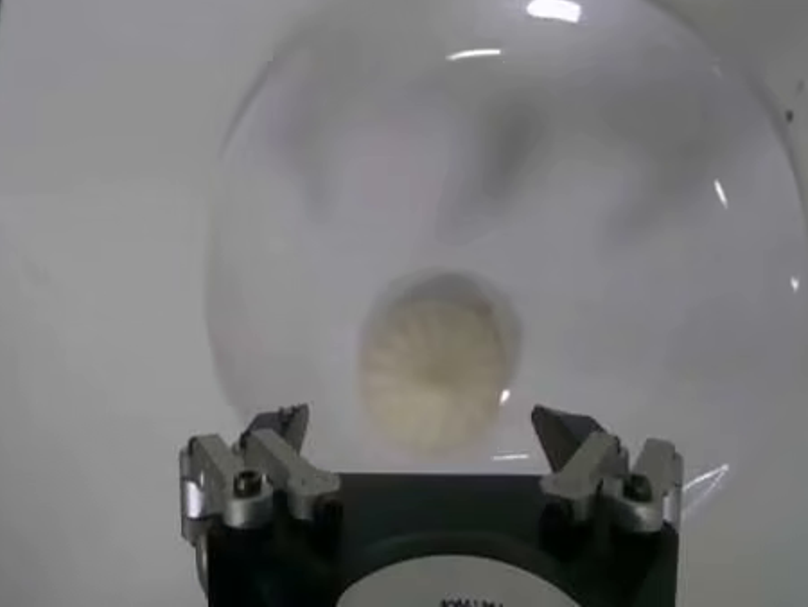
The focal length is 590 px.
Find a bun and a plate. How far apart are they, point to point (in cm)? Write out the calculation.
Bun: at (433, 369), depth ~ 32.2 cm
Plate: at (604, 216), depth ~ 32.1 cm
Gap across the image ~ 12.5 cm
Depth gap = 32.2 - 32.1 = 0.1 cm
Total distance = sqrt(gap across the image**2 + depth gap**2) = sqrt(12.5**2 + 0.1**2) = 12.5 cm
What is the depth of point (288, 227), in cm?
32.0
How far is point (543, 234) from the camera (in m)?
0.324
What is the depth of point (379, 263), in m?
0.328
